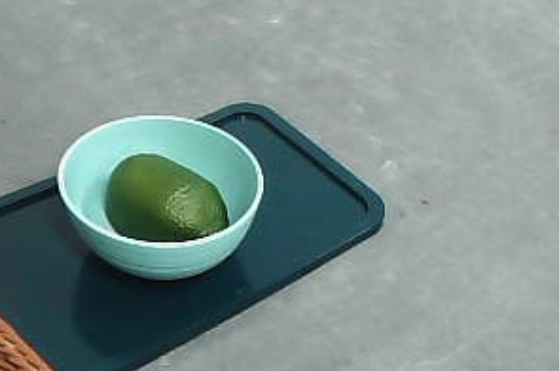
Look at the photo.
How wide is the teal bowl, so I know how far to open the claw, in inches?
4.6 in, roughly.
